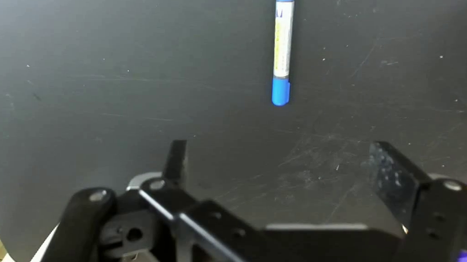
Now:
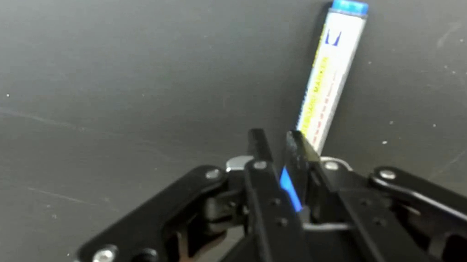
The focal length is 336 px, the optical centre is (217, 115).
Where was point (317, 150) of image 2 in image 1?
[285, 69]
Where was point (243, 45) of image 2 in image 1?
[239, 23]
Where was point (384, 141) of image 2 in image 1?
[323, 59]
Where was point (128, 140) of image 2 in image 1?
[191, 82]
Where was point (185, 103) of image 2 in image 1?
[216, 57]
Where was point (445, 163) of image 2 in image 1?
[358, 64]
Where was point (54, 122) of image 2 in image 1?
[152, 80]
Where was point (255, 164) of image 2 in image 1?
on the gripper
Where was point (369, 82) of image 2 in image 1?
[307, 29]
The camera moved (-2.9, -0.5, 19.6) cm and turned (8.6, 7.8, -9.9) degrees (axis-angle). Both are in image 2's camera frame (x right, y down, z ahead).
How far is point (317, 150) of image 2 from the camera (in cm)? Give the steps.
Same point in image 1: (285, 69)
Lens distortion: small
Corrected for the turn = (285, 69) rotated by (-8.6, -7.8, 9.9) degrees = (241, 128)
Disparity in x = 241 - 317 = -76 px
Pixels from centre = 241 - 217 = 24 px
Depth = (focal length * move right - pixels from centre * move ahead) / disparity = (336 * (-2.9) - 24 * 19.6) / (-76) = (-974.4 - 470.4) / (-76) = -1444.8 / (-76) = 19.0 cm
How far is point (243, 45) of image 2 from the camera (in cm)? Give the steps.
Same point in image 1: (239, 23)
Lens distortion: small
Corrected for the turn = (239, 23) rotated by (-8.6, -7.8, 9.9) degrees = (204, 76)
Disparity in x = 204 - 243 = -39 px
Pixels from centre = 204 - 217 = -13 px
Depth = (focal length * move right - pixels from centre * move ahead) / disparity = (336 * (-2.9) - (-13) * 19.6) / (-39) = (-974.4 - (-254.8)) / (-39) = -719.6 / (-39) = 18.5 cm
